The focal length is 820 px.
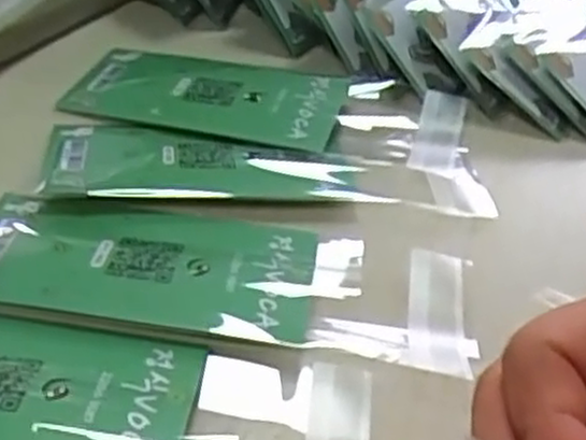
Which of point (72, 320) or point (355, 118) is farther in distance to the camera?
point (355, 118)

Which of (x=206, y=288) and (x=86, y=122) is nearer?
(x=206, y=288)

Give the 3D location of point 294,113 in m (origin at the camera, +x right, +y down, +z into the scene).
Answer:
(0.000, -0.049, 0.381)

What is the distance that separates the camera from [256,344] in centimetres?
27.5

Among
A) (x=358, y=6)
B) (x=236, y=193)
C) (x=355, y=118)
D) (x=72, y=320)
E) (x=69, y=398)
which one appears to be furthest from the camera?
(x=358, y=6)

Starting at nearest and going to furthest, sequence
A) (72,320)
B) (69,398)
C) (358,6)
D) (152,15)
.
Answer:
1. (69,398)
2. (72,320)
3. (358,6)
4. (152,15)

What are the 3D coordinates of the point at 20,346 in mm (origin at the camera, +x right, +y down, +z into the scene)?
(-89, 41, 266)

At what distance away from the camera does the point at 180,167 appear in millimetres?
347

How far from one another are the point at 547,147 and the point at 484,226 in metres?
0.080

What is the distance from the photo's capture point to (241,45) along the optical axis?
1.469ft

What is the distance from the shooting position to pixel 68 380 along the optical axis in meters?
0.256

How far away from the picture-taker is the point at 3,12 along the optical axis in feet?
1.344

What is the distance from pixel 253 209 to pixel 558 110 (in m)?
0.176

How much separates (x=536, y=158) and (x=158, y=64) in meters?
0.193

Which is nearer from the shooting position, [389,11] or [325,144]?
[325,144]

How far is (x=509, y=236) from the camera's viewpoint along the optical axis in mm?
351

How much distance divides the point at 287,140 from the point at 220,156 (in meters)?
0.031

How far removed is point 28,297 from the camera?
283 millimetres

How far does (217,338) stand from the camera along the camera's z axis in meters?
0.276

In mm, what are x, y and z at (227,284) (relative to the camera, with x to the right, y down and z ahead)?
(-24, 23, 298)

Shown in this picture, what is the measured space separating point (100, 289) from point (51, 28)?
0.632 ft

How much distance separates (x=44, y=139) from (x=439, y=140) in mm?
179

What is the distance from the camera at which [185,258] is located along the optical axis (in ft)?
0.995
